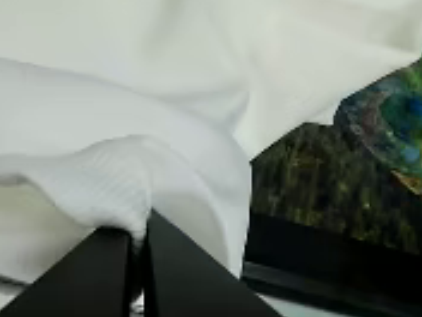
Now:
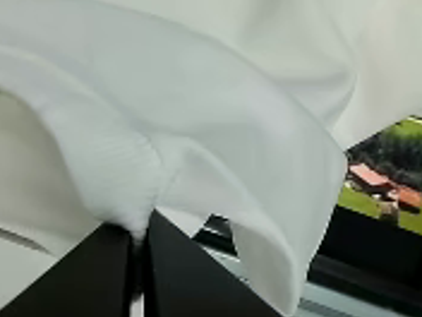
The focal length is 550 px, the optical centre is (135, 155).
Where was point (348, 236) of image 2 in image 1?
[267, 240]
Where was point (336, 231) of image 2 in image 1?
[255, 236]
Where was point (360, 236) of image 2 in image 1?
[277, 239]
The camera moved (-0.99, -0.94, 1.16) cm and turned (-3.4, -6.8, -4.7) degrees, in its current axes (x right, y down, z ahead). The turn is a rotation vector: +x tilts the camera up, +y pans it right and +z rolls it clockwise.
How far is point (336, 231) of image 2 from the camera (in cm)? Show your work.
Match in image 1: (255, 236)
Lens distortion: small
Corrected for the turn = (255, 236) rotated by (3.4, 6.8, 4.7) degrees = (318, 218)
Shift in x = 318 - 336 = -18 px
Pixels from centre = 318 - 135 = 183 px
Depth = (focal length * move right - pixels from centre * move ahead) / shift = (550 * (-0.99) - 183 * 1.16) / (-18) = (-544.5 - 212.28) / (-18) = -756.78 / (-18) = 42.0 cm
